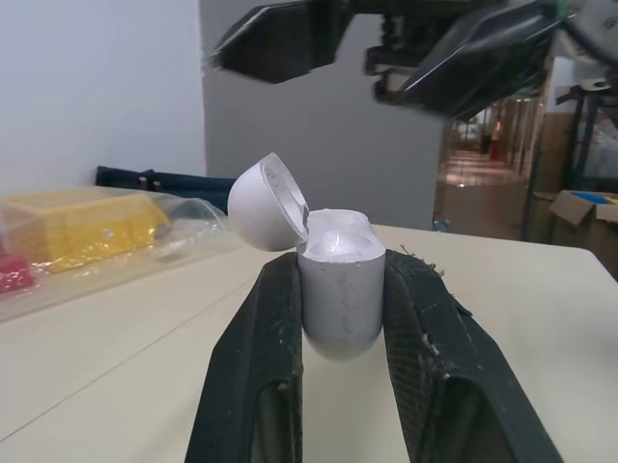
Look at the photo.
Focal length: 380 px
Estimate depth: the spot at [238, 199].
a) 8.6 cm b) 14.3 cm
a) 8.6 cm

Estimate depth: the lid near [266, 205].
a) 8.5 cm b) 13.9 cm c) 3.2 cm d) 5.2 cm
a) 8.5 cm

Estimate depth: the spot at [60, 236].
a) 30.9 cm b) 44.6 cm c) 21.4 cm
b) 44.6 cm

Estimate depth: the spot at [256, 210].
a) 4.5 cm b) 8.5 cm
b) 8.5 cm

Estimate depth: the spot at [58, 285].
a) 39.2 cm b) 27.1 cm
a) 39.2 cm

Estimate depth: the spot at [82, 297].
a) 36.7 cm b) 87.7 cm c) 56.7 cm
a) 36.7 cm

